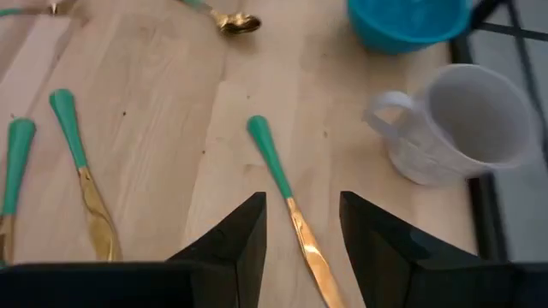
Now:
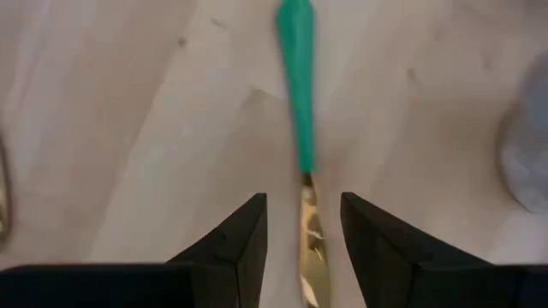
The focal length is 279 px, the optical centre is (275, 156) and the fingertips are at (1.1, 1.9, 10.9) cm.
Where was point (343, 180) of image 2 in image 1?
[313, 196]
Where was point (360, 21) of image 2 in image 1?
[290, 116]
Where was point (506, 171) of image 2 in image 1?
[397, 167]
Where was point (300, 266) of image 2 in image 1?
[307, 262]
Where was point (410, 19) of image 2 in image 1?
[314, 109]
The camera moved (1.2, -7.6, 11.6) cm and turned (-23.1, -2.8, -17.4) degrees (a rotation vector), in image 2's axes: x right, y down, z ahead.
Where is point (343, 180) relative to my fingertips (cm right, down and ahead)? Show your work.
In image 1: (313, 196)
Lens distortion: small
Without the rotation = (313, 196) rotated by (23.1, 2.8, 17.4) degrees = (331, 95)
Parallax in y = 95 − 180 = -85 px
Pixels from centre = 95 − 156 = -61 px
Depth = (focal length × move down − pixels from centre × move ahead) / parallax = (279 × (-7.6) − (-61) × 11.6) / (-85) = (-2120.4 − (-707.6)) / (-85) = -1412.8 / (-85) = 16.6 cm
Right of the camera = (x − centre x) × depth / focal length = (343 − 275) × 16.6 / 279 = 4.0 cm
Down from the camera = (y − centre y) × depth / focal length = (180 − 156) × 16.6 / 279 = 1.4 cm
Offset = (right, down, depth) − fingertips = (4.0, 1.4, 16.6) − (1.1, 1.9, 10.9) = (2.9, -0.5, 5.7) cm
Between the fingers? no
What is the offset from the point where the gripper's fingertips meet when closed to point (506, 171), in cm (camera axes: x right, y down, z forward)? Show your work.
In image 1: (397, 167)
Lens distortion: small
Without the rotation = (397, 167) rotated by (23.1, 2.8, 17.4) degrees = (427, 93)
Parallax in x = 427 − 506 = -79 px
Pixels from centre = 427 − 275 = 152 px
Depth = (focal length × move right − pixels from centre × move ahead) / parallax = (279 × 1.2 − 152 × 11.6) / (-79) = (334.8 − 1763.2) / (-79) = -1428.4 / (-79) = 18.1 cm
Right of the camera ≈ 15.2 cm
Down from the camera ≈ 1.0 cm
Offset = (right, down, depth) − fingertips = (15.2, 1.0, 18.1) − (1.1, 1.9, 10.9) = (14.1, -0.9, 7.2) cm
Between the fingers? no
